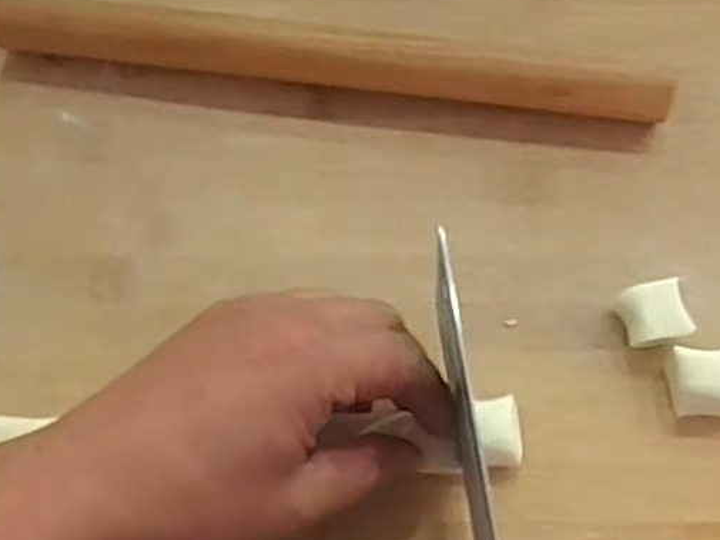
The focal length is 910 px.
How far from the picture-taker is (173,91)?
0.420 m

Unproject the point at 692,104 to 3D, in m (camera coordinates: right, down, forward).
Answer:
(0.149, -0.074, 0.406)

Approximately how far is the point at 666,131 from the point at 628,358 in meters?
0.108

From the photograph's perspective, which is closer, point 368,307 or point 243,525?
point 243,525

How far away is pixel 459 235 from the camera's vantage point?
390mm

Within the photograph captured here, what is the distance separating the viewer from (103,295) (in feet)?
1.250

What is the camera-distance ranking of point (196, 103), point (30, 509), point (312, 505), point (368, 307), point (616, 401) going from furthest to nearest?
point (196, 103) > point (616, 401) > point (368, 307) > point (312, 505) > point (30, 509)

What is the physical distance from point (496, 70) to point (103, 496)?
236 mm

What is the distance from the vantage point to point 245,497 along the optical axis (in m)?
0.275

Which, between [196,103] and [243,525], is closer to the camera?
[243,525]

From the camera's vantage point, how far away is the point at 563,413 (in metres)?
0.356

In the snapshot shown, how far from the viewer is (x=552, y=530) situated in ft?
1.113

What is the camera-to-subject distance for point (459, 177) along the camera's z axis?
1.315 ft

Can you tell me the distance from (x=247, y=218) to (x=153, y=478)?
0.513ft

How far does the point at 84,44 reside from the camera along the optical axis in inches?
16.20

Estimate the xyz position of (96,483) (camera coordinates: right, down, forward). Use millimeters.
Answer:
(-76, 61, 264)

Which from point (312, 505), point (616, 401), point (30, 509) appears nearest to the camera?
point (30, 509)

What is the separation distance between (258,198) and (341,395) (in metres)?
0.141

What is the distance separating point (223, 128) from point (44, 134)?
81 millimetres

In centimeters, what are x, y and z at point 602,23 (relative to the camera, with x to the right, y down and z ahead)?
(11.4, -11.6, 42.6)

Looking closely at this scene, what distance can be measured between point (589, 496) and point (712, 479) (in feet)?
0.152

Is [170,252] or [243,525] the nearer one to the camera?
[243,525]

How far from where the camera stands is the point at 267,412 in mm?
271
